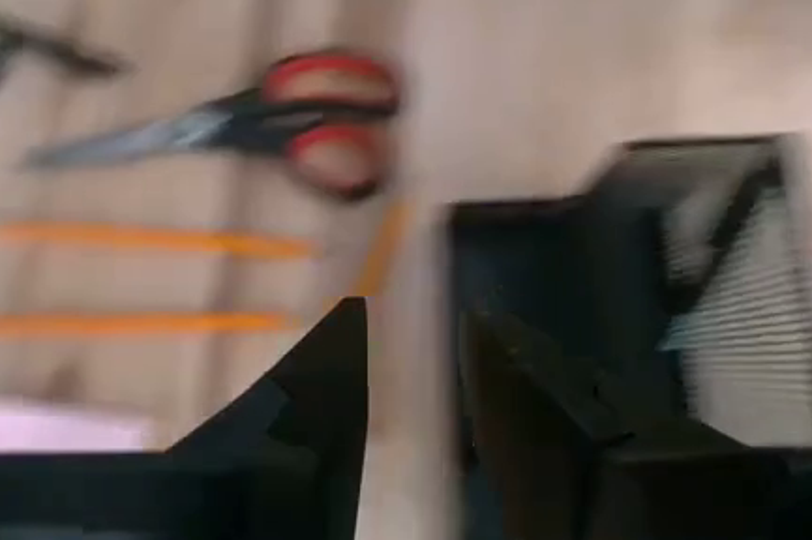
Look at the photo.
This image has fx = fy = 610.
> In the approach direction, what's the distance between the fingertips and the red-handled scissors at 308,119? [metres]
0.196 m
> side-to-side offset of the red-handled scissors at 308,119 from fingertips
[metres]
0.038 m to the left
